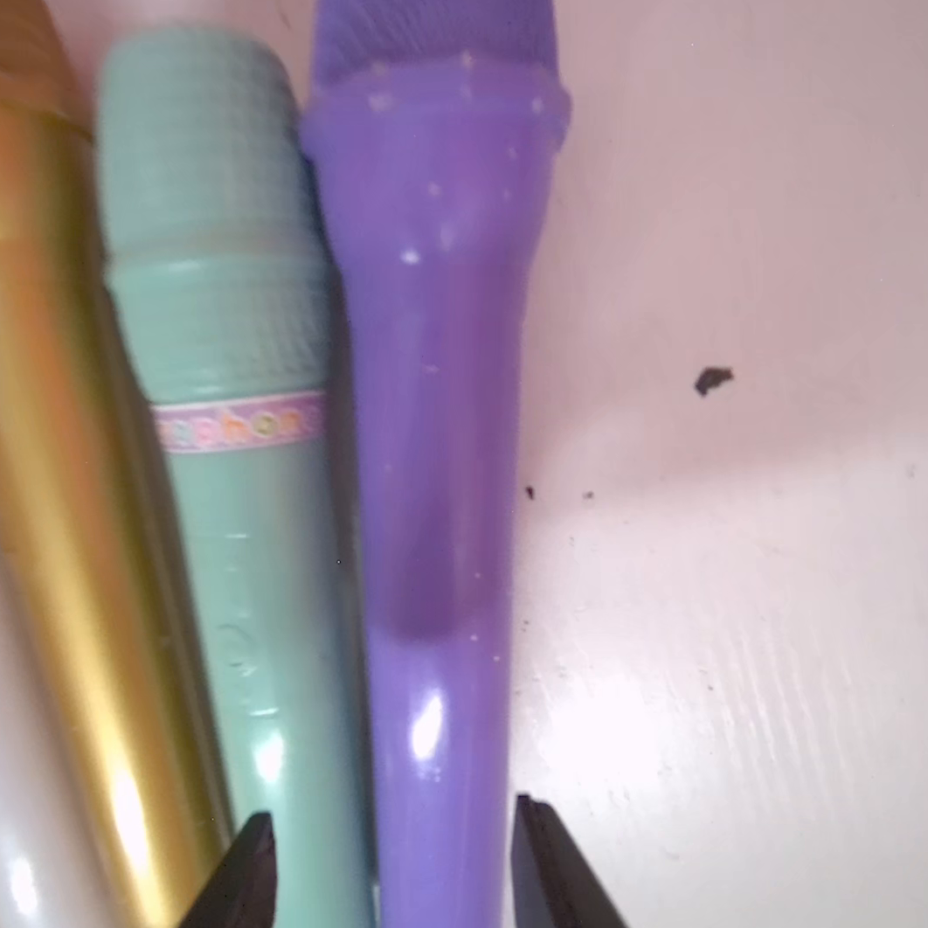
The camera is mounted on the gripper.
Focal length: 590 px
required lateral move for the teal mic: left
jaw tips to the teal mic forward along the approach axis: 1.8 in
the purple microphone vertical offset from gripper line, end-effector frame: up: 3.9 in
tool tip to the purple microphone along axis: 1.5 in
